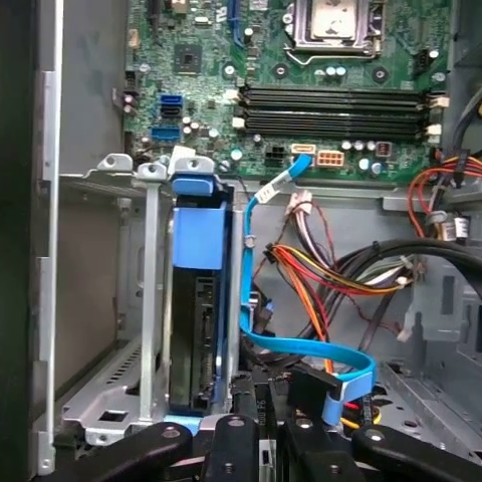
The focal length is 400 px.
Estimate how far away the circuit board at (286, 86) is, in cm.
29.9
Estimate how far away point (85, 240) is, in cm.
26.0
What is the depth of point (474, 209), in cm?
25.9
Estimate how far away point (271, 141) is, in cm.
31.0
